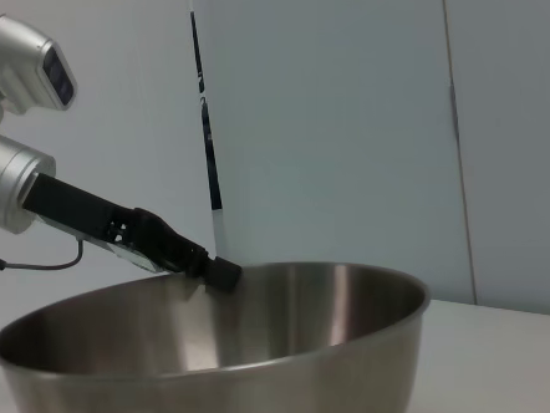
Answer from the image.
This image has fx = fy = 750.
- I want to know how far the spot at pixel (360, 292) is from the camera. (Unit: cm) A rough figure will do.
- 48 cm
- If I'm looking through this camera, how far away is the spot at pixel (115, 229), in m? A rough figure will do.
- 0.48 m
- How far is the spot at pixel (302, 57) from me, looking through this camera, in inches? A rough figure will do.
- 33 in
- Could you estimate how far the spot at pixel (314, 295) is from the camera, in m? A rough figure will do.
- 0.50 m
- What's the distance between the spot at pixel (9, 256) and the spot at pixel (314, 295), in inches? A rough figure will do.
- 19 in
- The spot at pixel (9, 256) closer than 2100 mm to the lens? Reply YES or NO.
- YES
